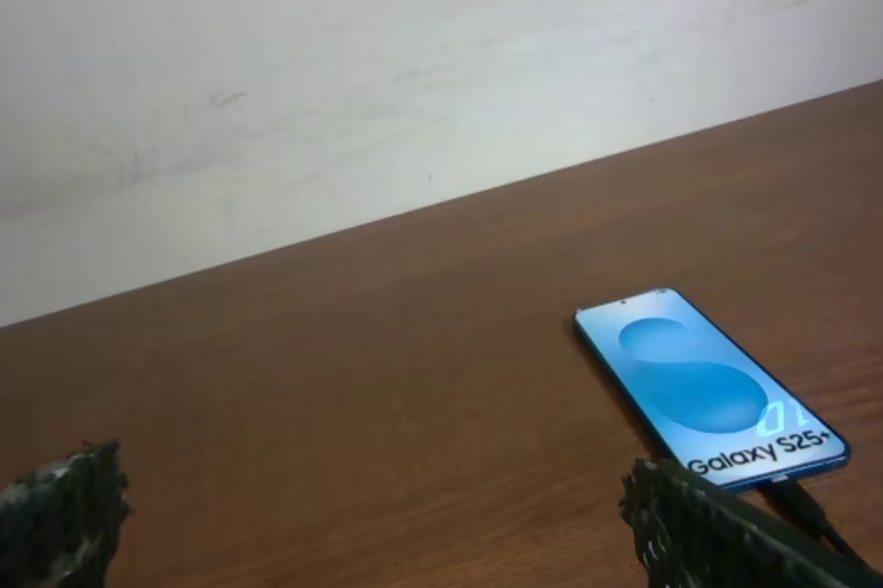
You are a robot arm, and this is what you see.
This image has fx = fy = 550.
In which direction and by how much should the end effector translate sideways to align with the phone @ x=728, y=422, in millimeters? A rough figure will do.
right 178
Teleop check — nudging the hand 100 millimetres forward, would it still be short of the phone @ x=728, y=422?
Yep.
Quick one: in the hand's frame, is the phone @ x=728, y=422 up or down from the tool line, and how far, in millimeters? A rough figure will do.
down 114
